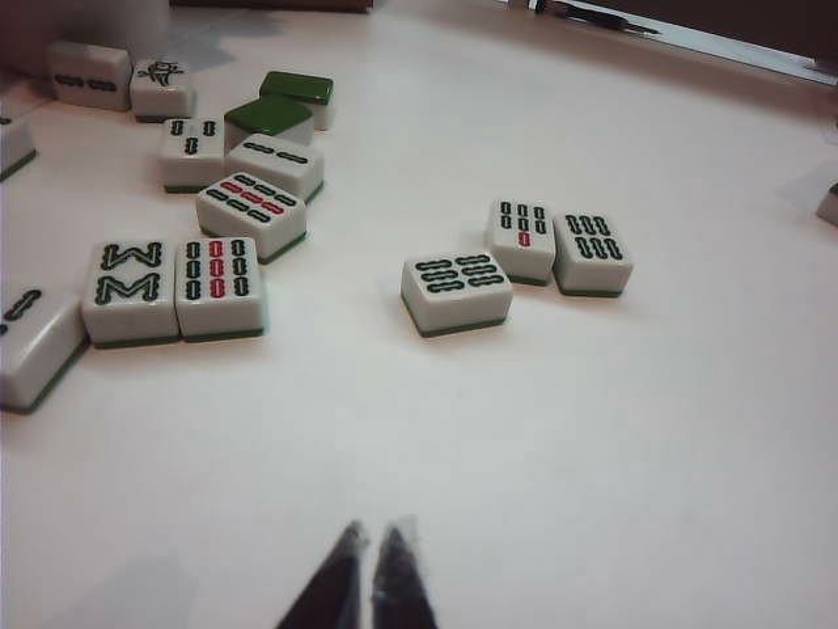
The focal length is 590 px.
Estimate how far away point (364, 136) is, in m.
0.42
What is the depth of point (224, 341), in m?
0.26
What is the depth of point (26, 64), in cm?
42.4
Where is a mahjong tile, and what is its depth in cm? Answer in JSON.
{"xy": [458, 291], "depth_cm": 27.1}
